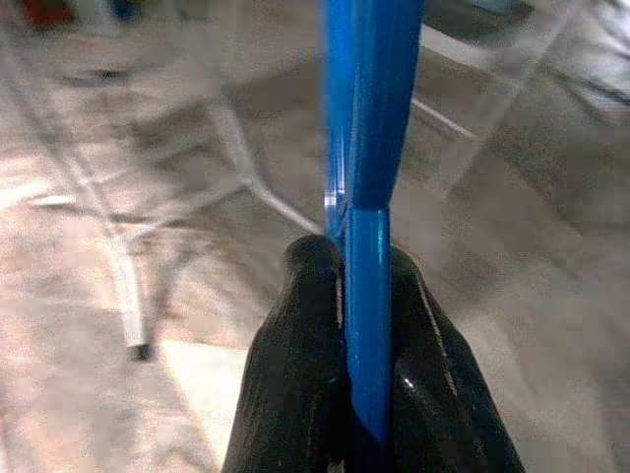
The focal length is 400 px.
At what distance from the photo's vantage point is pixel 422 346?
0.061 meters

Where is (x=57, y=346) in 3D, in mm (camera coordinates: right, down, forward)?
(-544, 232, 826)

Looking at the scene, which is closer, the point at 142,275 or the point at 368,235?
the point at 368,235

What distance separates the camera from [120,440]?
28.42 inches

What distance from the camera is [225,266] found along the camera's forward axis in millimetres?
936

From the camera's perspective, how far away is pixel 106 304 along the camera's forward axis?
87.5 cm

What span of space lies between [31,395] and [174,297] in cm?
32.0

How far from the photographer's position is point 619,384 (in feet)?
2.779

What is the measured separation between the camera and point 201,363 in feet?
2.650

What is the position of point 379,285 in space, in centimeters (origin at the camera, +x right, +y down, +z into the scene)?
(1.0, 0.8, 6.1)

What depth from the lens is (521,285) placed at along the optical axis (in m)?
0.937

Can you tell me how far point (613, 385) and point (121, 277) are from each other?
3.666 ft

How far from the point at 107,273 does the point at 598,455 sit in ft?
3.681

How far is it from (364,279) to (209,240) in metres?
0.955

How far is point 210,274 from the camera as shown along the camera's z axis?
92.3 centimetres

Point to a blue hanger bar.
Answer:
(370,295)

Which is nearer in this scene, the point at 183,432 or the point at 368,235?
the point at 368,235

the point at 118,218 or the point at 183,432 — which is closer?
the point at 183,432
